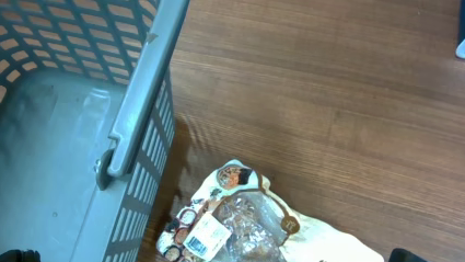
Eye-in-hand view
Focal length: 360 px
Question: How far away does the basket @ (16, 36) sit from the point where this was shot? Reply in plain English.
Answer: The photo places the basket @ (16, 36) at a depth of 0.414 m.

Question: For my lab report, what is the width of the label @ (209, 235)? Reply in plain English.
Answer: Measured across, the label @ (209, 235) comes to 0.038 m.

Question: how far the label @ (209, 235) from the basket @ (16, 36)
Reply in plain English.
Answer: The straight-line distance between the label @ (209, 235) and the basket @ (16, 36) is 0.325 m.

Question: depth from camera for the label @ (209, 235)
Reply in plain English.
Answer: Relative to the camera, the label @ (209, 235) sits at a depth of 0.419 m.

